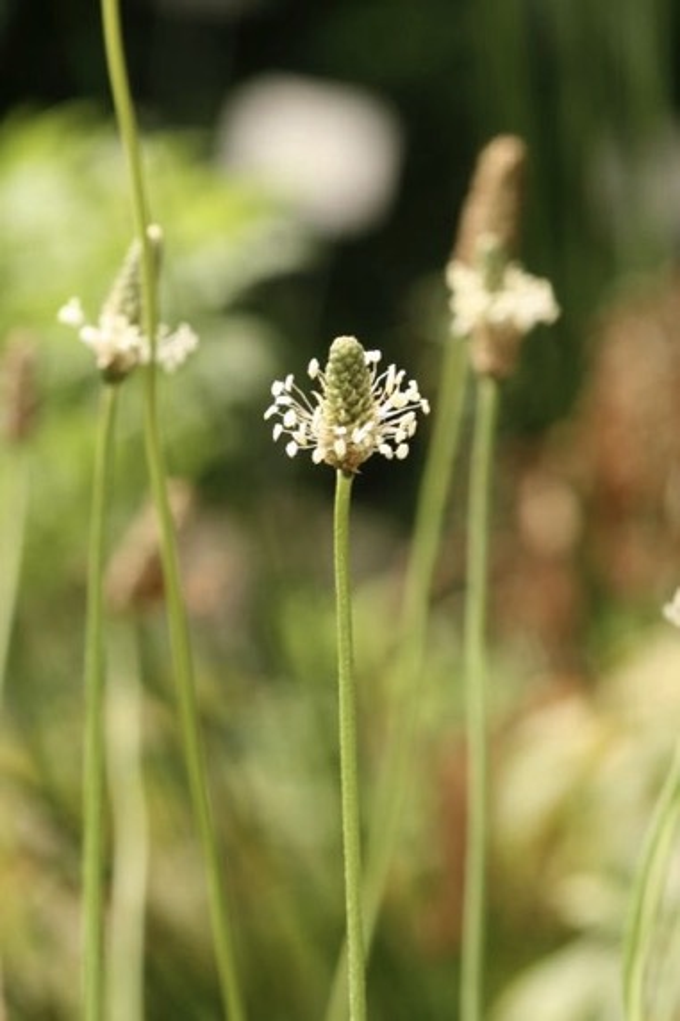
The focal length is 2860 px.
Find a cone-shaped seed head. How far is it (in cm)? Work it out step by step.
Position in the image: (132, 281)
Endpoints: (115, 316), (154, 225)
Apparent size = √((154 − 115)² + (316 − 225)²) = 99 px
Actual size ≈ 1.2 cm
Distance from the camera = focal length × actual size / apparent size = 2860 × 1.2 / 99 = 34.7 cm
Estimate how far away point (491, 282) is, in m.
0.369
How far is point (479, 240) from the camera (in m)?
0.377
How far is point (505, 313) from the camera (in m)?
0.366
